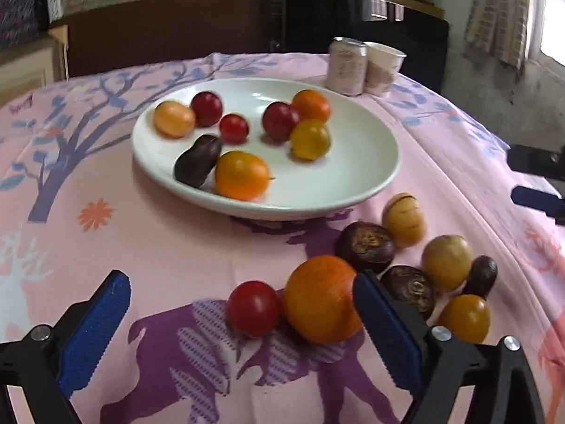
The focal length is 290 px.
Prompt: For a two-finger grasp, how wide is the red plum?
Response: Edge to edge, the red plum spans 2.9 cm.

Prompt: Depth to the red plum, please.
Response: The range from the camera to the red plum is 13.5 cm.

